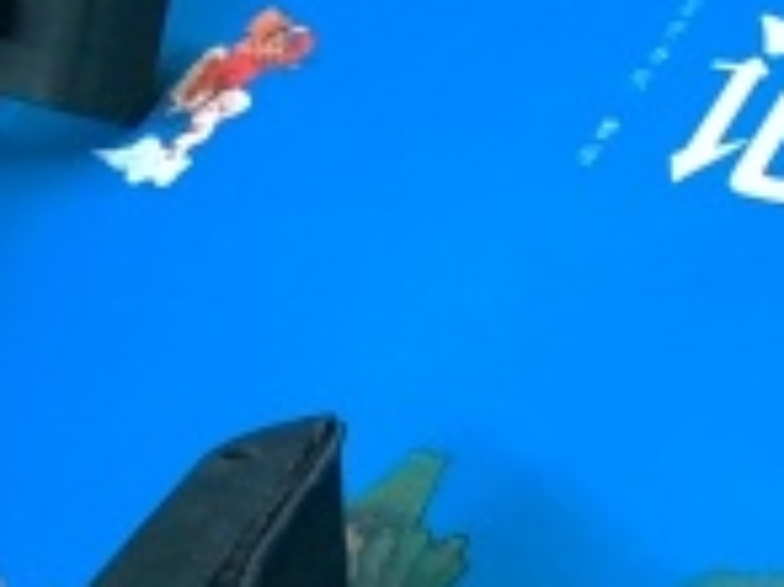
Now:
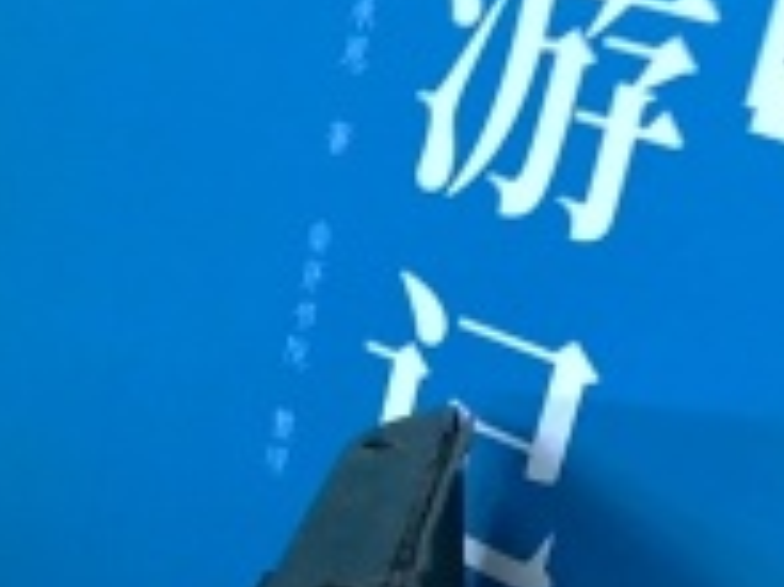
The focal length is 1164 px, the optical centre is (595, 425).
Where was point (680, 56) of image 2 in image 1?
moved
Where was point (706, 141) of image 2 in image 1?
moved
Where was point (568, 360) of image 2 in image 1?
moved
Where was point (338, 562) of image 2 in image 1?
on the gripper
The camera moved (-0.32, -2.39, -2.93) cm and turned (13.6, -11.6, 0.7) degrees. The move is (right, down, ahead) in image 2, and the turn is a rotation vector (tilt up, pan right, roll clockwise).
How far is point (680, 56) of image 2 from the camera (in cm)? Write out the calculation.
Match in image 1: it moved, so can't triangulate
Estimated depth ≈ 8.7 cm
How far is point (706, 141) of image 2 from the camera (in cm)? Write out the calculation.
Match in image 1: it moved, so can't triangulate
Estimated depth ≈ 8.7 cm
